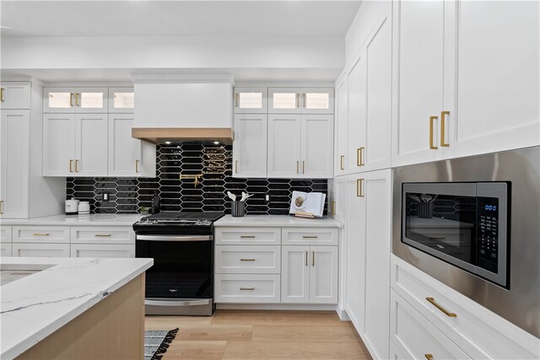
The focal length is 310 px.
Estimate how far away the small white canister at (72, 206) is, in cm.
351.0
